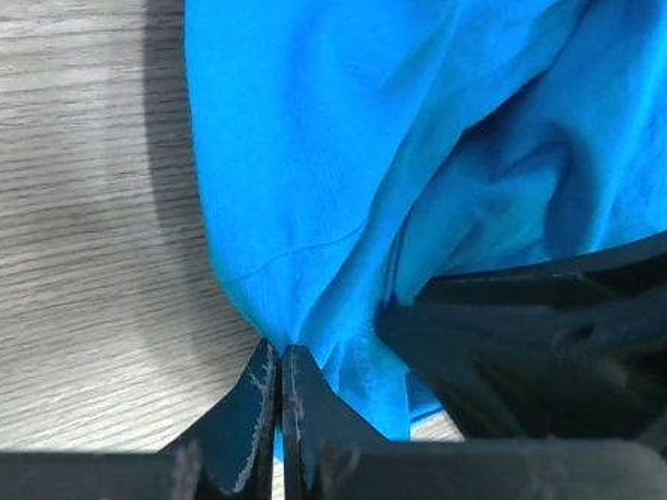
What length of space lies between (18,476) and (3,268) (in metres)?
0.120

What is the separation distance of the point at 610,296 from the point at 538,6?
86 mm

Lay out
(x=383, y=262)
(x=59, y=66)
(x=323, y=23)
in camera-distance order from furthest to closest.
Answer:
1. (x=383, y=262)
2. (x=323, y=23)
3. (x=59, y=66)

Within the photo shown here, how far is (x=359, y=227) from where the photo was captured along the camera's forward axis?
0.546 ft

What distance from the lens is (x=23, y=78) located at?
128mm

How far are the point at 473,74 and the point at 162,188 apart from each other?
97 mm

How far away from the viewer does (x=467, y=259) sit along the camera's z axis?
19.9 centimetres

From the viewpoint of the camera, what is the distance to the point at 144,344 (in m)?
0.161

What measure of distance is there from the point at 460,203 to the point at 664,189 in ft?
0.224

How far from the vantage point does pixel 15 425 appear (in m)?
0.144

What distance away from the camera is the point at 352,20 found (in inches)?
6.29

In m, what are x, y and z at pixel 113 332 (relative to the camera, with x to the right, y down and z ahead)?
(-0.059, 0.022, 0.155)

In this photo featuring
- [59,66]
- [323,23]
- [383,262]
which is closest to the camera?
[59,66]

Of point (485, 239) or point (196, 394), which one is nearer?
point (196, 394)

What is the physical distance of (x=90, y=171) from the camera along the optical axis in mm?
142

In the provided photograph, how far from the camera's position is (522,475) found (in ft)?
0.110

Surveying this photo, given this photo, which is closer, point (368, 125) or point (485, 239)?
point (368, 125)

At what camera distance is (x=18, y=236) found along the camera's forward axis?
0.135m

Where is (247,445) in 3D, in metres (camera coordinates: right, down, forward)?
(-0.012, 0.027, 0.080)

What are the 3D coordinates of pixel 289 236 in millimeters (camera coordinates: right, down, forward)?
(-12, -3, 152)

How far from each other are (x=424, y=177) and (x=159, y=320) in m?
0.090

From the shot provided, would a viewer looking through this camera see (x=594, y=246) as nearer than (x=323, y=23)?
No

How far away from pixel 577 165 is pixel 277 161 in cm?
9.9
